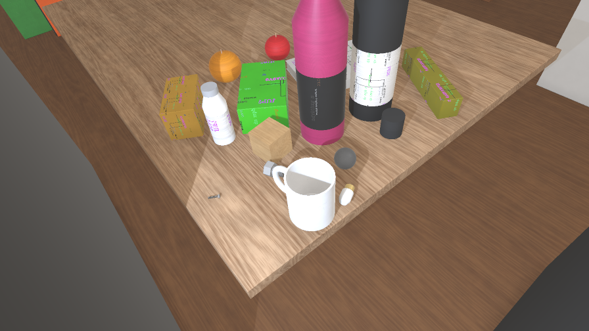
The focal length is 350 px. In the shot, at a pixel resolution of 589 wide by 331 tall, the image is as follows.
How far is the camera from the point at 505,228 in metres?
1.33

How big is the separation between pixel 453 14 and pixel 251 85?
2.157ft

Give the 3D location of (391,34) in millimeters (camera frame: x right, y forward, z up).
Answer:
(160, 574, 217)

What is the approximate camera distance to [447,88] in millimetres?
692

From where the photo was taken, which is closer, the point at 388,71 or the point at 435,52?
the point at 388,71

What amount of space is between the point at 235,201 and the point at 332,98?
24.6 centimetres

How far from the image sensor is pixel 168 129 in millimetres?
697

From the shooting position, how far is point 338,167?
63.7 cm

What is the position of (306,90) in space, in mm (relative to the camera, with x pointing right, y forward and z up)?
(21, 592, 128)

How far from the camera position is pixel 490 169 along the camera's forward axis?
152.1 centimetres

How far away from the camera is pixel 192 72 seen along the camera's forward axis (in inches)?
34.93

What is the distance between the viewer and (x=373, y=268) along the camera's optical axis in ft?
4.13

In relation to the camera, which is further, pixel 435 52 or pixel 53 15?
pixel 53 15

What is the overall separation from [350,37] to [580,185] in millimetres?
1214

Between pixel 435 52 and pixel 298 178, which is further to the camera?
pixel 435 52

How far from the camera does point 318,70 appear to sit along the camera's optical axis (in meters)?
0.55

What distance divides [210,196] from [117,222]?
92.4 cm
